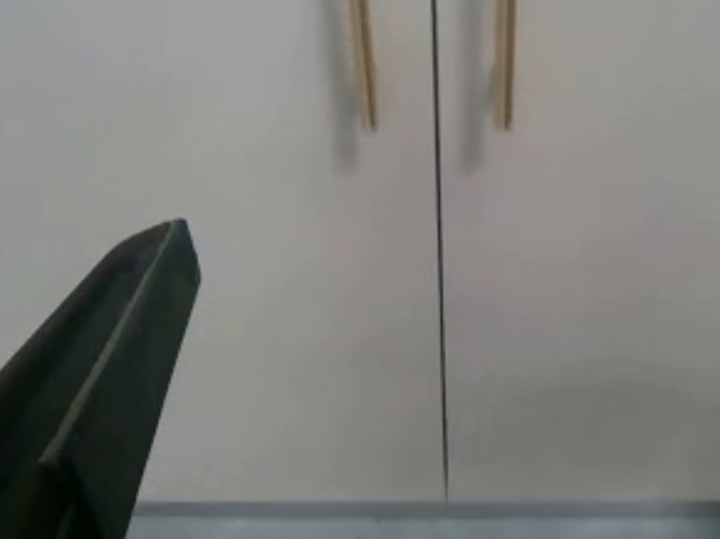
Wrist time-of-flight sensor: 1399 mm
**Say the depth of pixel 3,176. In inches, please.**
20.9 inches

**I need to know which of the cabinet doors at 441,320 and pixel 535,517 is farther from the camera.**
pixel 535,517

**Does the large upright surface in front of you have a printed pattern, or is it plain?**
It is plain and smooth-looking, with no printed pattern.

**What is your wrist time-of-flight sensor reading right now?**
My wrist time-of-flight sensor reads 1399 mm.

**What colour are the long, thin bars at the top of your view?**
Gold or light tan

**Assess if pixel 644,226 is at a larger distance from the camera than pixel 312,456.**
no

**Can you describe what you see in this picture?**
I see two closed, pale cabinet doors side by side with long handles near the top, and a dark, pointed object reaching in from the lower left.

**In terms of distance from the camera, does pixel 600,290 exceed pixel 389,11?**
yes

